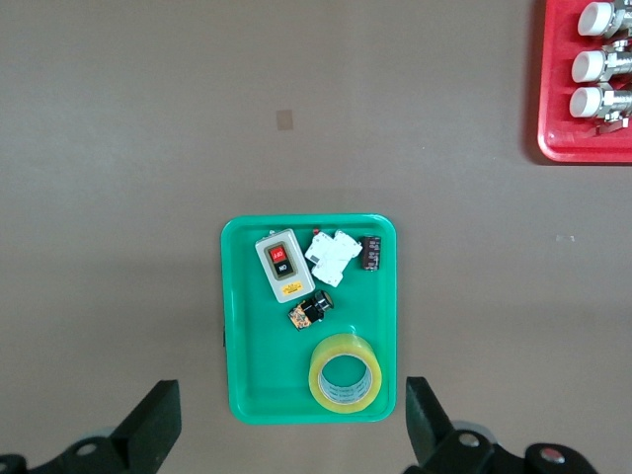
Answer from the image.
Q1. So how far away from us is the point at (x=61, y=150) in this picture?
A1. 584 mm

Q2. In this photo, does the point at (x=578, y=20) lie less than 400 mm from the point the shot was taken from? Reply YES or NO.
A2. NO

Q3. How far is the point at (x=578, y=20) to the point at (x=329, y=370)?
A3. 652 mm

